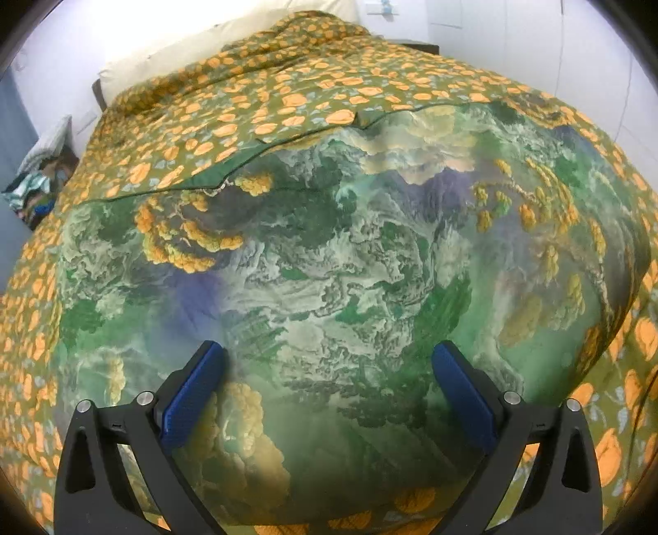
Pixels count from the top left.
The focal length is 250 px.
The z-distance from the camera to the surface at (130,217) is 15cm.
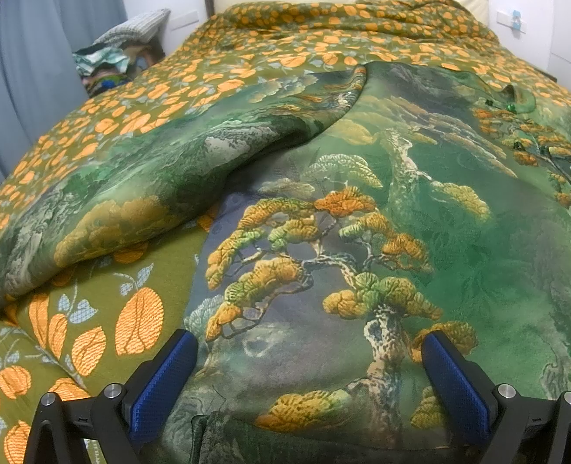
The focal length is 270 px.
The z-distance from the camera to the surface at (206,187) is 14cm.
